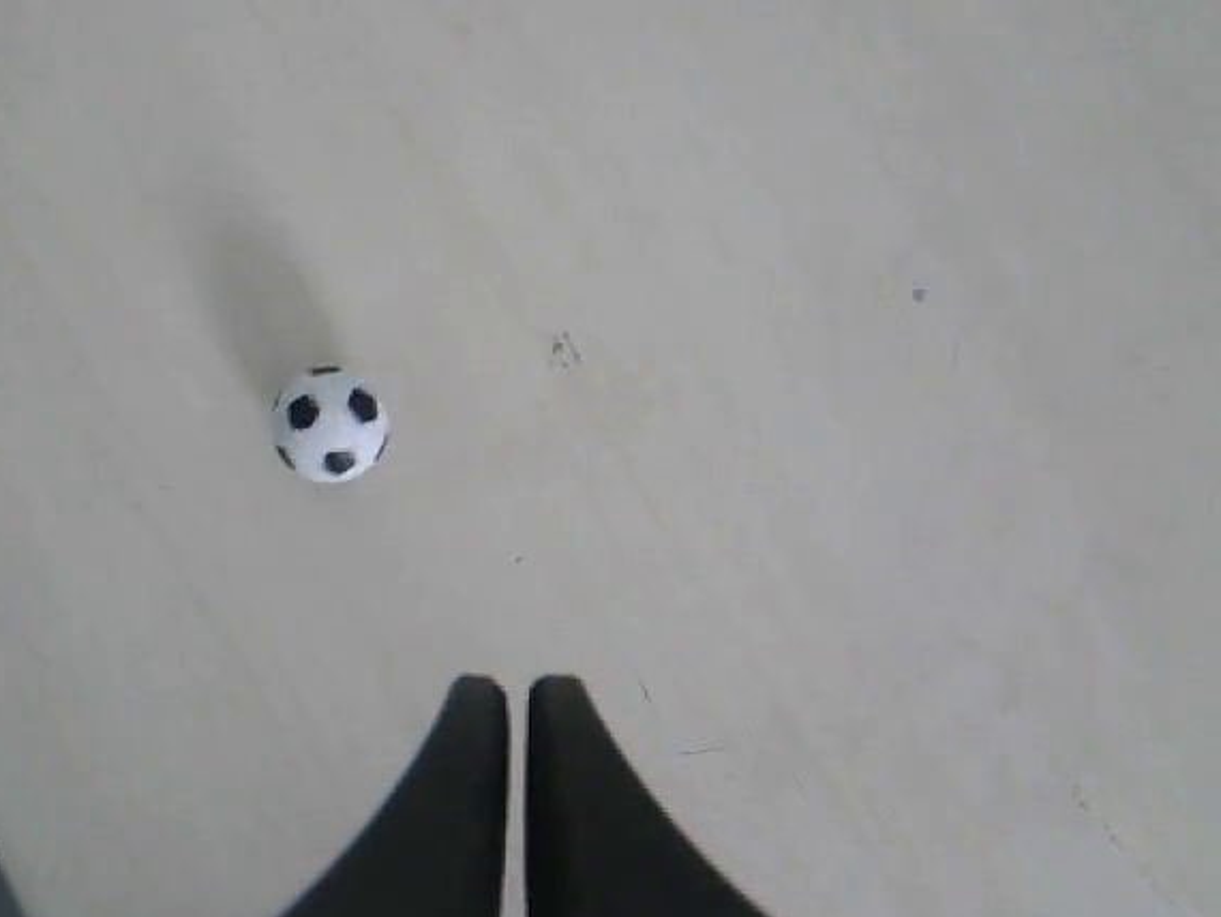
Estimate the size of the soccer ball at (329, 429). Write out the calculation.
True span ≈ 3.6 cm
Opposite edges: (286, 386), (368, 467)
Span in the image = √((368 - 286)² + (467 - 386)²) = 115 px
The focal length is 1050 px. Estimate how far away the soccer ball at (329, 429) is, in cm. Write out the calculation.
Distance = focal length × true span / span in the image = 1050 × 3.6 / 115 = 32.9 cm
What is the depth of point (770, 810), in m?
0.341
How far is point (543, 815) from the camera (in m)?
0.090
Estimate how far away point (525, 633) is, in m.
0.341
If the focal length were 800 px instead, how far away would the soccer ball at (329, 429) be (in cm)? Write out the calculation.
Distance = focal length × true span / span in the image = 800 × 3.6 / 115 = 25.0 cm
